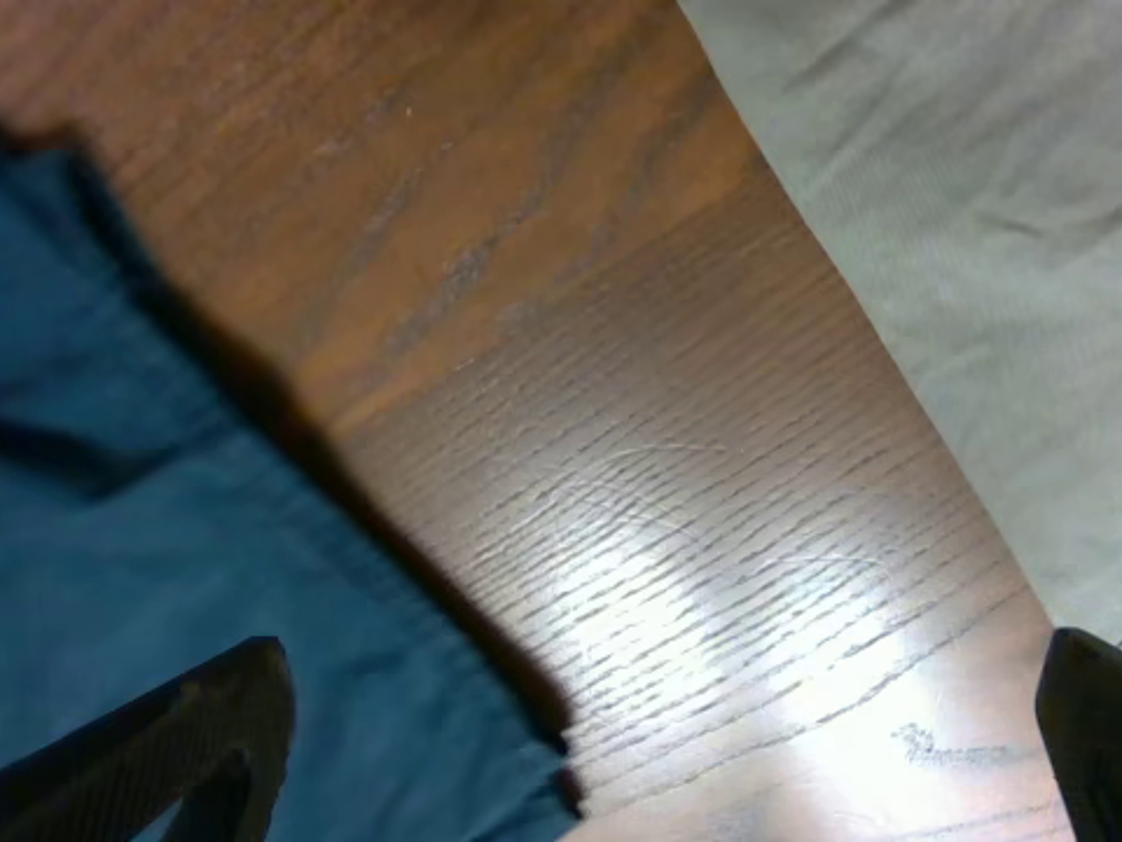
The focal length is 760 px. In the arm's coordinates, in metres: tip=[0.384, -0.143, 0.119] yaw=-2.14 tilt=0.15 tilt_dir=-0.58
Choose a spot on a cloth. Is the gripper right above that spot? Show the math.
Cloth: pixel (134, 541)
Where the gripper would land: (661, 416)
Offset right in the picture ≈ -0.165 m
Offset up in the picture ≈ -0.044 m
Picture right, in the arm's axes = (cos(yaw), sin(yaw)) = (cos(-2.14), sin(-2.14)) = (-0.539, -0.842)
Picture up, in the arm's axes = (-sin(yaw), cos(yaw)) = (0.842, -0.539)
Move = offset right × picture right + offset up × picture up = -0.165 × (-0.539, -0.842) + (-0.044) × (0.842, -0.539) = (0.052, 0.163) m
New position = tip + move = (0.384, -0.143) + (0.052, 0.163) = (0.436, 0.020) m
Distance to move = √(0.052² + 0.163²) = 0.171 m
Lined up (within 0.02 m)? 0.171 ≥ 0.02, so no
